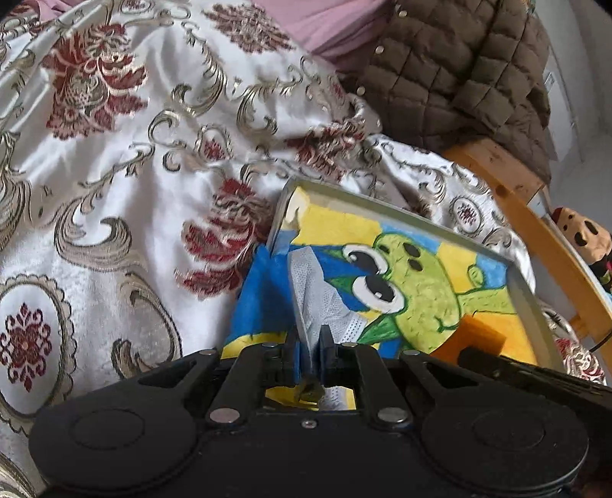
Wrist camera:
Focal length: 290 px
Operator: The point at (210, 121) and the point at (127, 326): which of them is farther from the lens?
Options: the point at (210, 121) | the point at (127, 326)
Robot: the point at (210, 121)
Operator: Does the point at (191, 159) or the point at (182, 277) sit farther from the camera?
Options: the point at (191, 159) | the point at (182, 277)
Robot: the point at (191, 159)
Operator: What is the depth value of the point at (448, 426)?
Options: 7.3cm | 5.1cm | 10.4cm | 3.6cm
Robot: 5.1cm
Operator: Where along the depth axis is the point at (243, 228), counting from the camera?
Options: 5.7cm | 2.7cm | 24.9cm | 11.9cm
Robot: 24.9cm
Operator: Compute the depth of the point at (418, 31) in camera coordinates.
Options: 11.5cm | 23.8cm | 101.1cm | 49.0cm
Robot: 49.0cm
Operator: Judging from the image, how far is the point at (418, 31) from the point at (448, 426)?
Options: 78.6cm | 156.7cm
Robot: 78.6cm
